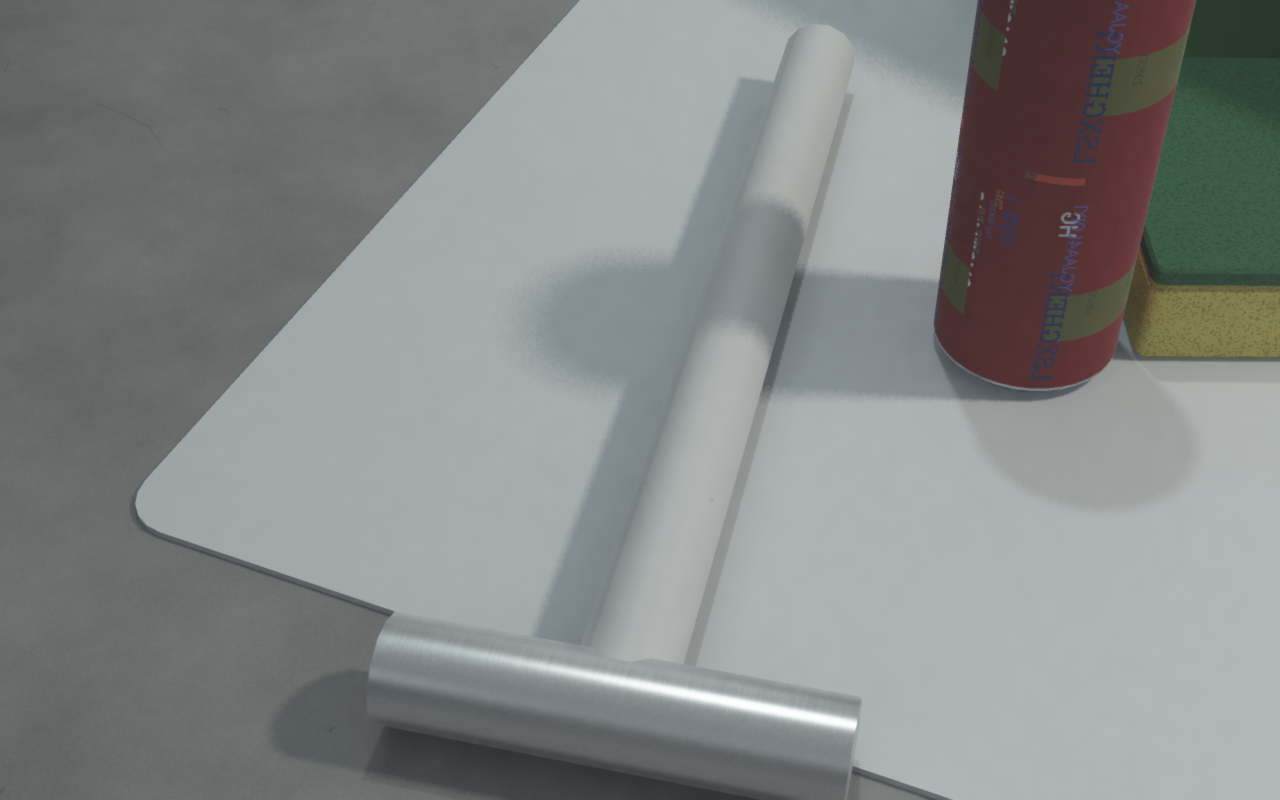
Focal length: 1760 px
Operator: Tell me the distance from the camera to the hammer near (668, 537).
A. 10.7 centimeters
B. 85.1 centimeters
C. 21.3 centimeters
D. 42.6 centimeters
Robot: D
Operator: Is the spot at pixel (1046, 58) less than 30 centimeters away from where the picture was taken?
A. No
B. Yes
Robot: A
Operator: Find the distance between the spot at pixel (775, 190) and the camera.
A. 86.3 centimeters
B. 53.4 centimeters
Robot: B
